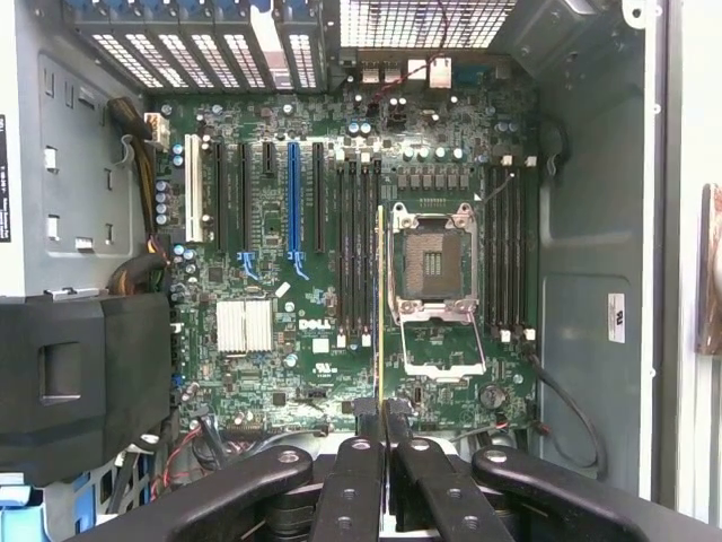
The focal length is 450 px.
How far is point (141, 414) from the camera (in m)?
0.304
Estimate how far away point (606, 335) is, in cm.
28.5
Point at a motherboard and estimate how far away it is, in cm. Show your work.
Pixel: (350, 226)
Edges: (173, 254), (536, 248)
Span in pixels = sqrt((536 - 173)^2 + (254 - 248)^2) = 363 px
Actual span ≈ 30.5 cm
Distance = focal length * actual span / span in pixels = 450 * 30.5 / 363 = 37.8 cm
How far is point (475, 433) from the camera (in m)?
0.378
